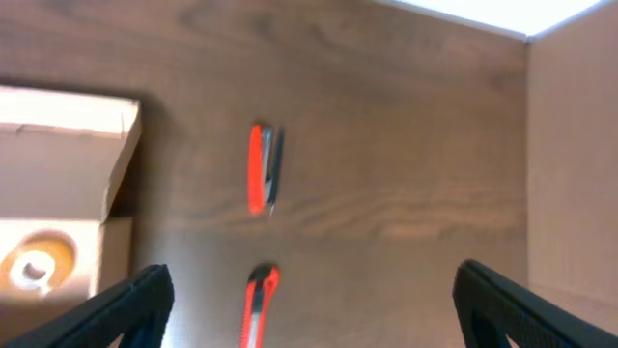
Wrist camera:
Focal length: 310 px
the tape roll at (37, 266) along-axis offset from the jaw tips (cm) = 18.0
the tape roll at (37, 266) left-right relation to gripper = left
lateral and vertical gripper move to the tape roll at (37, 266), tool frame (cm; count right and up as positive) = [-28.2, -15.2]
